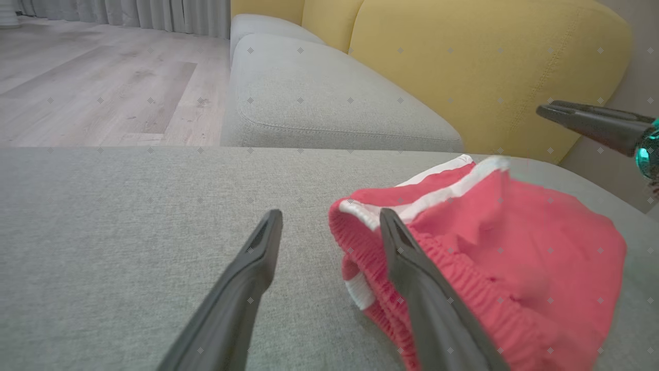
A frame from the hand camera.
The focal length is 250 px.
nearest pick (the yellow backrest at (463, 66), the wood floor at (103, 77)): The yellow backrest.
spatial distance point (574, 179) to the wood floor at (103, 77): 201.0 centimetres.
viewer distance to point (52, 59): 141.4 centimetres.
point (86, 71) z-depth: 135.6 centimetres.
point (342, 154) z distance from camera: 32.1 centimetres.
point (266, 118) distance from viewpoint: 46.3 centimetres.
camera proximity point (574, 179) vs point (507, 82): Point (574, 179).
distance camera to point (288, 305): 13.9 centimetres.
